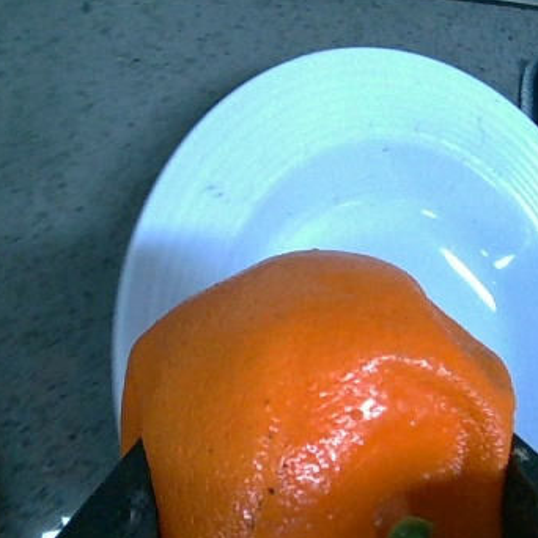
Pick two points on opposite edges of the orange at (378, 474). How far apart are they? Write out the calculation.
Real size ≈ 4.9 cm
Edge pixels: (151, 474), (504, 474)
Size in the image = 504 - 151 = 353 px
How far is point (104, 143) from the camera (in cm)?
21.0
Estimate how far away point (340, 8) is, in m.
0.265
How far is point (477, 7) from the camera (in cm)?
30.5
